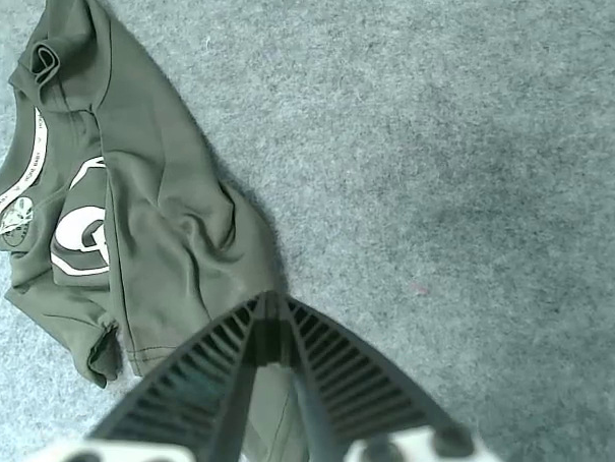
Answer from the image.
Estimate how far from the lens pixel 589,220 is. Say it as you would aloud.
Ten inches
is pixel 576,228 nearer to camera compared to pixel 76,269
Yep
Measure how far pixel 381,111 and pixel 576,228 are from each other. Say it as you would aloud.
Five inches
Given 8.3 inches, is pixel 381,111 nearer the camera than that?
Nope
Depth estimate for pixel 67,281, please. Say it as you would aloud.
Twelve inches
What's the depth of pixel 112,242 in this frame? Say it as you would aloud.
Twelve inches
What depth does the camera see pixel 211,125 at? Say it as you would aloud.
Thirteen inches
